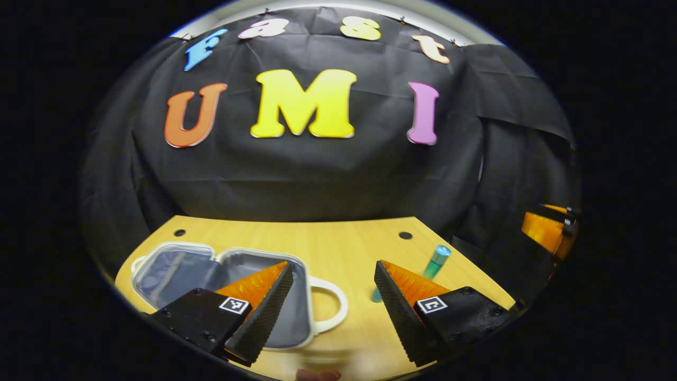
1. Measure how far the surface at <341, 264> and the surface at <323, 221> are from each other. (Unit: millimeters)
Looks like 253 millimeters.
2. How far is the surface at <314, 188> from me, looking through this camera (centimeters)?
Approximately 57.9 centimeters.
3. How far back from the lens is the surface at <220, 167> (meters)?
That's 0.497 meters.
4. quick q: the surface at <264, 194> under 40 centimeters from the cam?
No.
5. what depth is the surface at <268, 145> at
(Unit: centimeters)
The depth is 50.5 centimeters.
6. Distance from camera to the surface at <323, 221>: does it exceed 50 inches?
No.
